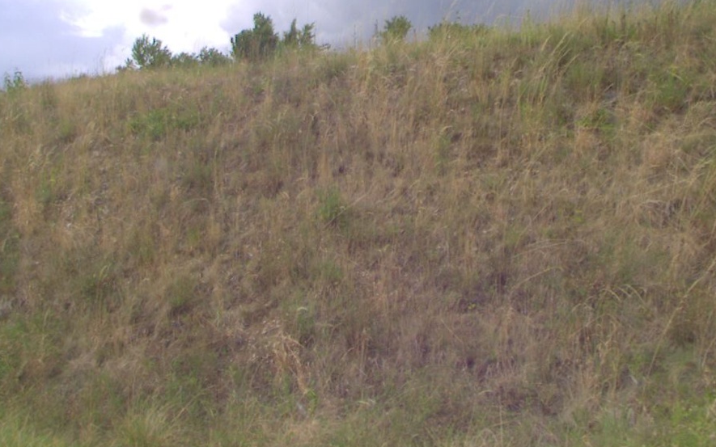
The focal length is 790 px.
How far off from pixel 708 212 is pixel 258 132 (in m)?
5.34

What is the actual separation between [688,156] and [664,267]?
143 cm

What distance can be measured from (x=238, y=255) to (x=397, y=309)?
2178 mm

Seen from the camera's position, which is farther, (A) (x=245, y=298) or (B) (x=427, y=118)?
(B) (x=427, y=118)

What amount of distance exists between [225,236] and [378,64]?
3635 millimetres

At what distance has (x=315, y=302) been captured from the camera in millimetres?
6922

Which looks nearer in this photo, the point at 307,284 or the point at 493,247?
the point at 493,247

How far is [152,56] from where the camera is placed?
69854 mm

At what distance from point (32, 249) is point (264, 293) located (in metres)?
3.88

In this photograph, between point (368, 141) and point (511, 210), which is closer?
point (511, 210)

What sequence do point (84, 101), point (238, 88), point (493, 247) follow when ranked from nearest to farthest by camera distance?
point (493, 247), point (238, 88), point (84, 101)

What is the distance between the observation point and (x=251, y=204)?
8803mm

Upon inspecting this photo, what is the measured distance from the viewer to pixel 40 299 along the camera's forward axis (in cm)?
860

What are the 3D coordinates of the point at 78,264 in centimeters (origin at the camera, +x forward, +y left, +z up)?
(890, 314, -44)

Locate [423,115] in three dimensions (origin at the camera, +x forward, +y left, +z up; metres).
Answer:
(8.97, -0.74, 1.18)

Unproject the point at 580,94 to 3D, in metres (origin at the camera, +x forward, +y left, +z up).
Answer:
(8.33, -2.34, 1.31)

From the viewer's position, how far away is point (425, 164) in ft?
26.6

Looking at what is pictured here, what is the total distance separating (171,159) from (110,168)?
106cm

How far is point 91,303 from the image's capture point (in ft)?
27.0

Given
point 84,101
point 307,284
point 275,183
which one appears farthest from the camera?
point 84,101

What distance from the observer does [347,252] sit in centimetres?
738

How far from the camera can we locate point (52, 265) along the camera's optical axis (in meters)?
8.99

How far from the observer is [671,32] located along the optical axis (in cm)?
878
